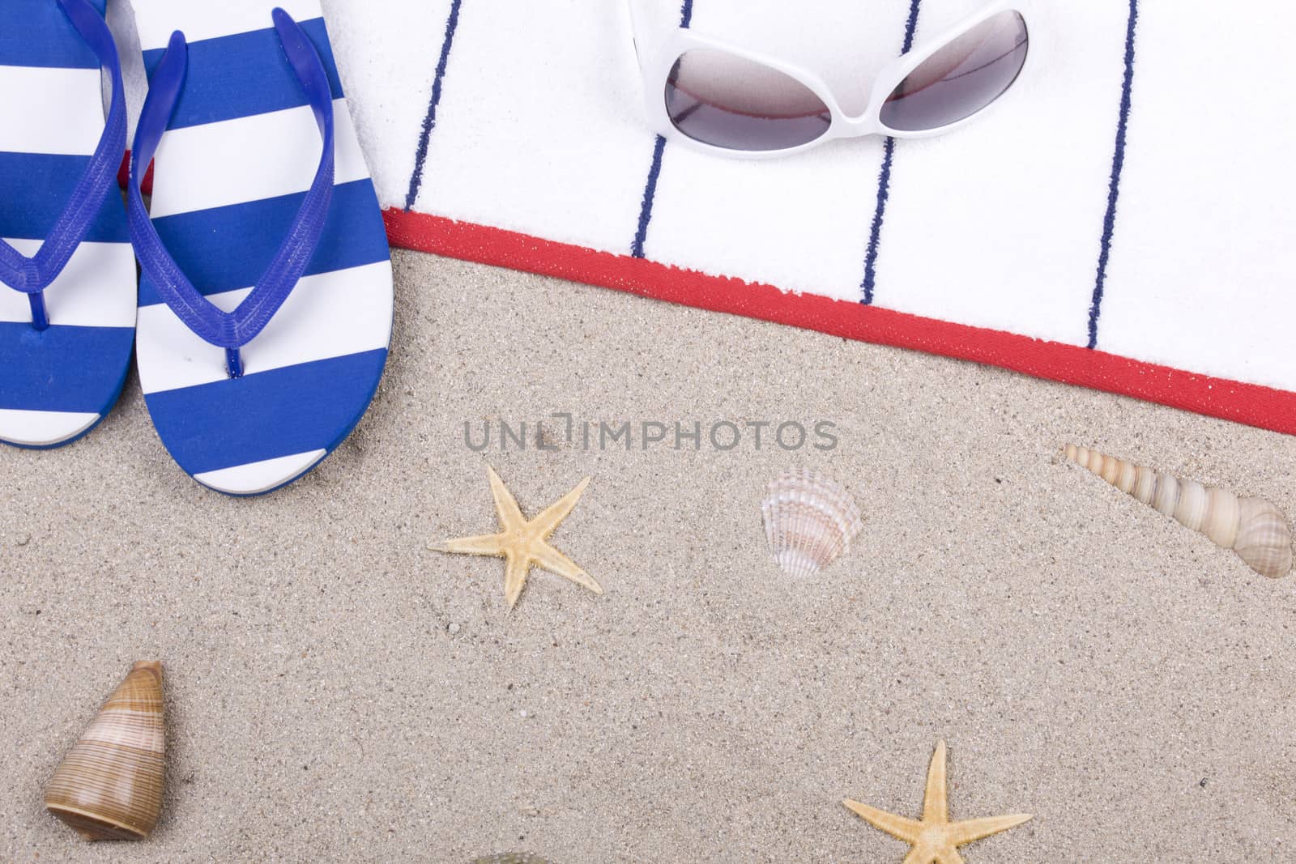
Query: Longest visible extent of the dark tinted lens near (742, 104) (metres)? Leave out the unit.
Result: 0.062
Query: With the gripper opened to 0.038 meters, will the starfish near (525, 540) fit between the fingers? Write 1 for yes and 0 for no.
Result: 0
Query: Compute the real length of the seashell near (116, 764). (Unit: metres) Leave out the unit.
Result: 0.065
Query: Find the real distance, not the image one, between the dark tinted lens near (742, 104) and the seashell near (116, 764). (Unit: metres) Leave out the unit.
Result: 0.323
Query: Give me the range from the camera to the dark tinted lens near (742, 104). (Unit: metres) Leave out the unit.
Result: 0.487
